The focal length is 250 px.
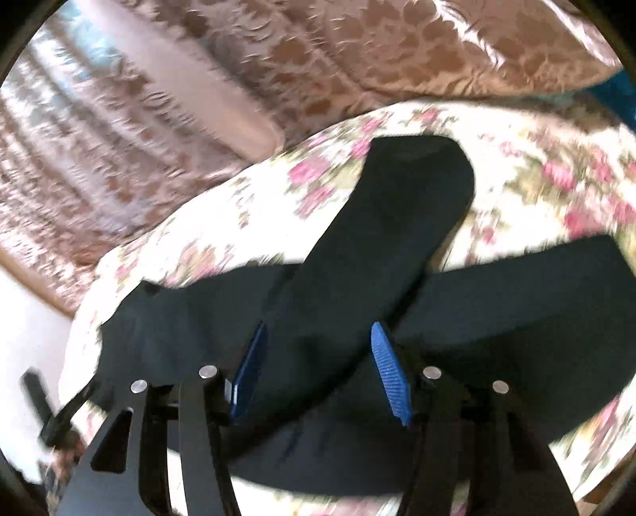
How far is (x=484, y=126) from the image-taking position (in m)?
0.226

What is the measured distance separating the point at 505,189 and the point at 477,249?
82 mm

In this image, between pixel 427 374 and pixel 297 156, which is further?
pixel 297 156

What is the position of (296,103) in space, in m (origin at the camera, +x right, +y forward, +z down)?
(-0.039, 0.373, -0.298)

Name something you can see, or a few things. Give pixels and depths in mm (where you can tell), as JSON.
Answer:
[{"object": "plain pinkish band", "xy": [198, 91]}, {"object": "floral sheet", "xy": [536, 158]}, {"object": "brown patterned bedspread", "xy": [318, 59], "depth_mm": 287}, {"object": "pants", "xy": [516, 317]}]

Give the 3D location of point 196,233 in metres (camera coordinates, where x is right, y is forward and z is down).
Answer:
(-0.204, 0.375, -0.055)

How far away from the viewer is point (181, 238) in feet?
1.297

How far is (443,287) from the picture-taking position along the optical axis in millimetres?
147

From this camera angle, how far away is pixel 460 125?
0.246 metres

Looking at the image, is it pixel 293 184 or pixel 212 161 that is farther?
pixel 212 161

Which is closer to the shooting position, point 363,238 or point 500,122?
point 363,238

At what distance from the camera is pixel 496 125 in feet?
0.711

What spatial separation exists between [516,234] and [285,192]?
27.5cm

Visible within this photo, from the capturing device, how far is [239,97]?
296mm

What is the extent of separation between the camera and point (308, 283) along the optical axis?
0.184 meters

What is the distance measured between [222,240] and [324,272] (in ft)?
0.665

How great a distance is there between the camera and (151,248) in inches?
18.17

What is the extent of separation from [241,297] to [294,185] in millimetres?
172
